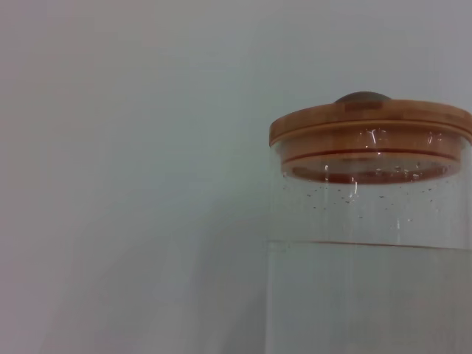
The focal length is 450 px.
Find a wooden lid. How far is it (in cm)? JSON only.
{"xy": [364, 138], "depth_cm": 28.9}
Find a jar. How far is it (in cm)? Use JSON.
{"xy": [371, 259], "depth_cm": 29.9}
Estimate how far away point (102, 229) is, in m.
0.43
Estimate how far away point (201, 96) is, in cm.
46.9
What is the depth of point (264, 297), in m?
0.44
